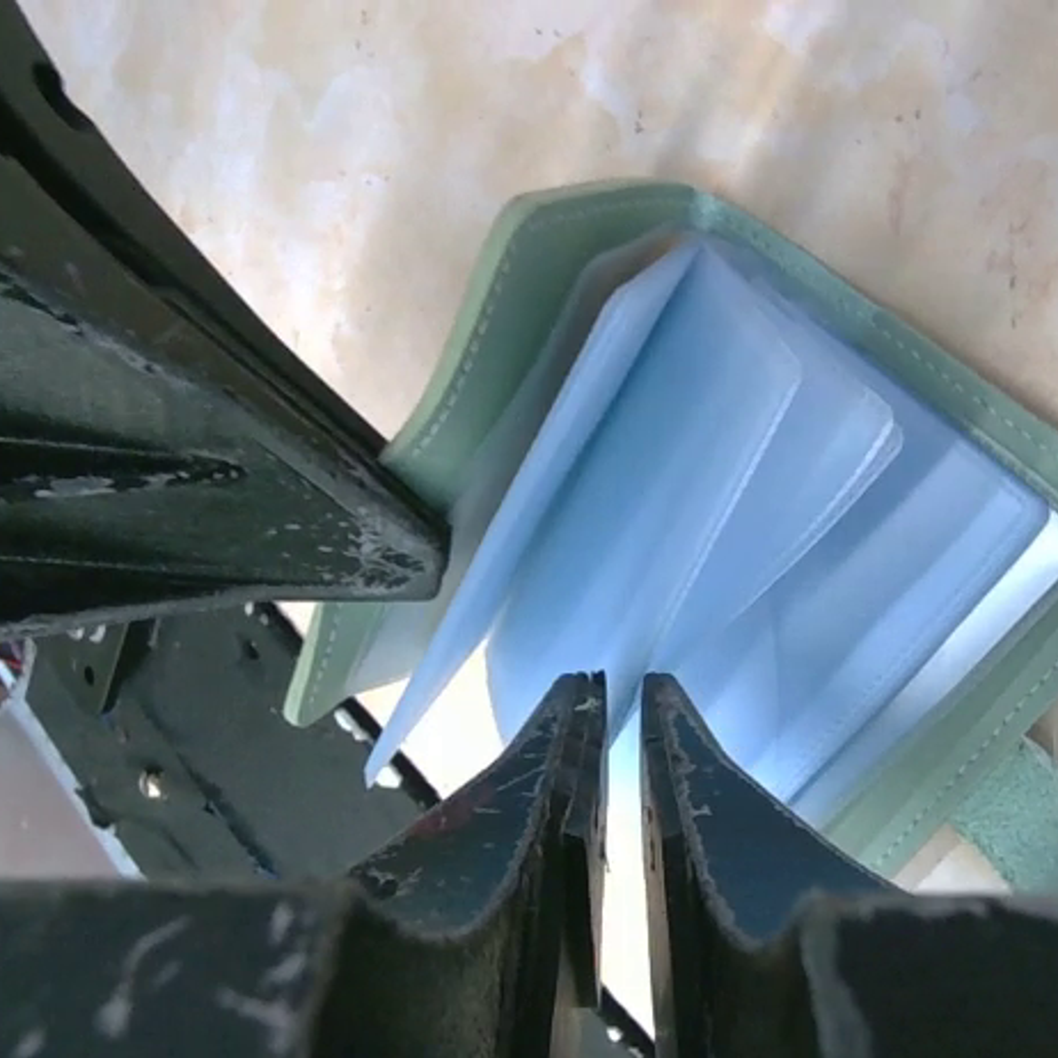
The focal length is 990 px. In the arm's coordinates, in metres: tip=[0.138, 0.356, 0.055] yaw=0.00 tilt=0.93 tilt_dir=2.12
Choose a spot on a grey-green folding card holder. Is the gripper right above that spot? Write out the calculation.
Grey-green folding card holder: at (962, 777)
Spot straight below the gripper: (637, 686)
Gap right in the picture ~ 0.040 m
Gap up in the picture ~ -0.017 m
Picture right, in the arm's axes = (cos(yaw), sin(yaw)) = (cos(0.00), sin(0.00)) = (1.000, 0.000)
Picture up, in the arm's axes = (-sin(yaw), cos(yaw)) = (0.000, 1.000)
Move = gap right * picture right + gap up * picture up = 0.040 * (1.000, 0.000) + (-0.017) * (0.000, 1.000) = (0.040, -0.017) m
New position = tip + move = (0.138, 0.356) + (0.040, -0.017) = (0.178, 0.339) m
Length of the move = sqrt(0.040**2 + (-0.017)**2) = 0.043 m
Lined up (within 0.02 m)? 0.043 >= 0.02, so no
